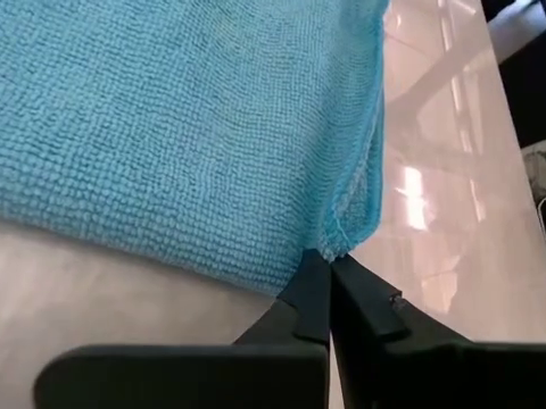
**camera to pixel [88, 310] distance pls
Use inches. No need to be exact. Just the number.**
3

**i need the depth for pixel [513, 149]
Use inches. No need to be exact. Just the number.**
8

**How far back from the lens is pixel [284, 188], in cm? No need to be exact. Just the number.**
12

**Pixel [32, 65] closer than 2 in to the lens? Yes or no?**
No

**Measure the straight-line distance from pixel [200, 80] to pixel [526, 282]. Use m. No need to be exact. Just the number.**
0.18

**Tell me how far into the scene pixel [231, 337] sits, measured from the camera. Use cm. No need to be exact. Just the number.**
10

